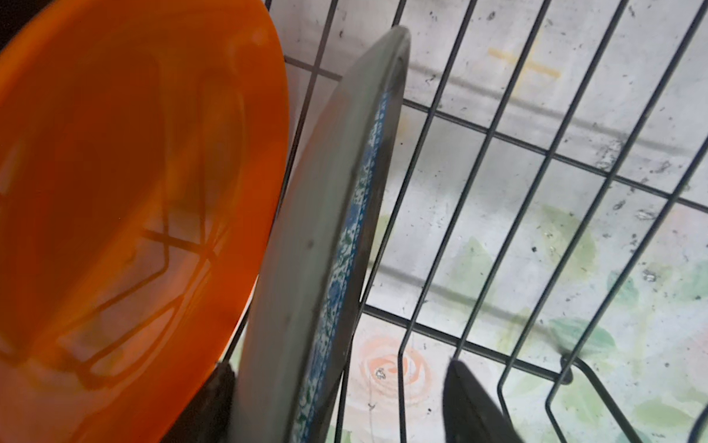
Operator: What's the depth to the spot at (692, 289) in centimetres? Tell me briefly.
Robot: Estimated at 21.2 cm.
Operator: depth from camera for the spot at (683, 153)
(in centimetres) Answer in a sentence.
Robot: I'd say 18.3 cm.
Operator: Need to know the nearer one: the spot at (496, 206) or the spot at (54, 380). Answer in a sentence.
Robot: That would be the spot at (54, 380).
Operator: Which lies at a shorter distance from the camera: the spot at (542, 412) or the spot at (44, 409)? Tell me briefly.
Robot: Should be the spot at (44, 409).
Operator: What's the camera's distance to the spot at (423, 415) in centimetres? Tell me briefly.
Robot: 26.2 cm.
Operator: Distance, the spot at (496, 206) to the spot at (44, 409) in centimetres? Answer in a sentence.
Robot: That's roughly 18.3 cm.
Operator: What's the as-the-crow-flies distance from the spot at (692, 289) to the spot at (423, 415) in centimetres? Answer in a sentence.
Robot: My estimate is 15.9 cm.
